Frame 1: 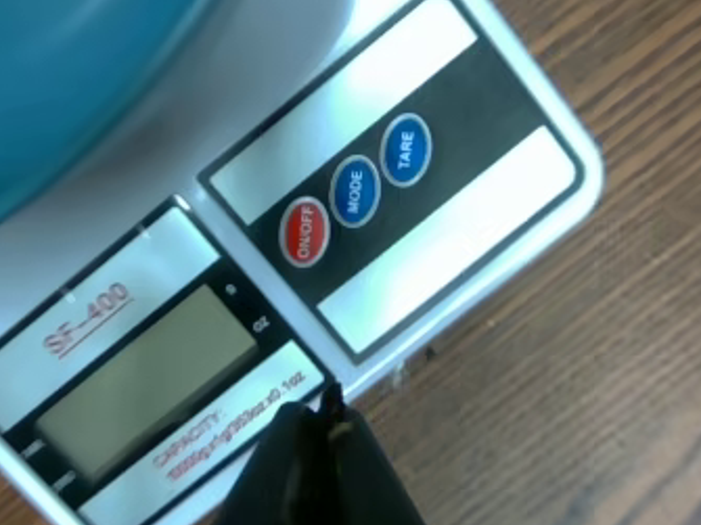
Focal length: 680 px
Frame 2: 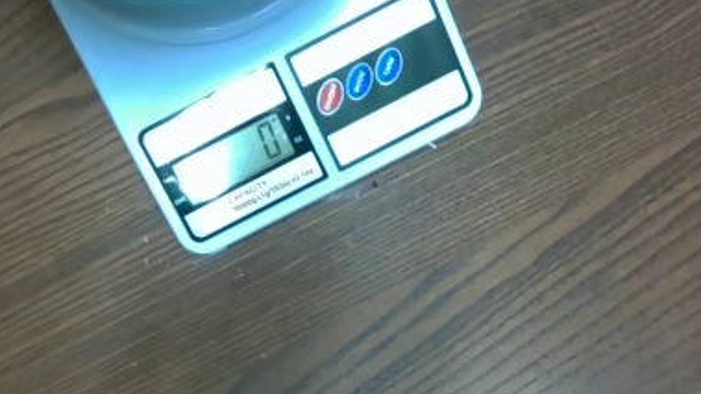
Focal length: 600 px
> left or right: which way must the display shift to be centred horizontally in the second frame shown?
right
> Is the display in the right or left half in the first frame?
left
